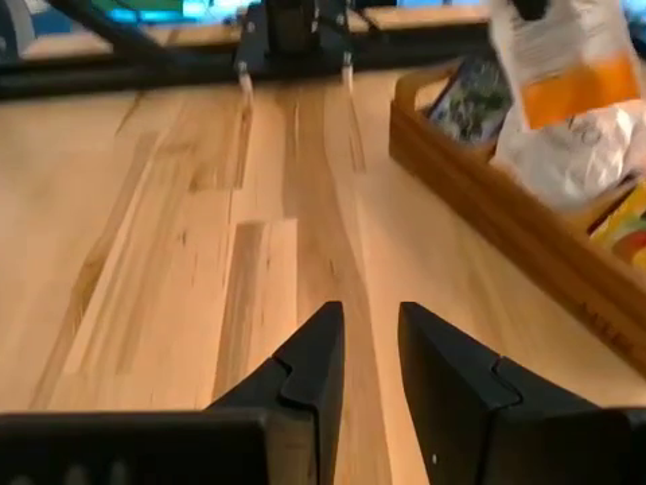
the surface at <608, 284> camera distance (cm)	21.4
measured depth of the surface at <587, 116> (cm)	25.0
range the surface at <11, 85> to the surface at <587, 116> (cm)	54.6
the surface at <242, 260> compared to the surface at <11, 85>, nearer	surface at <242, 260>
the surface at <415, 414> z distance from camera (cm)	9.0
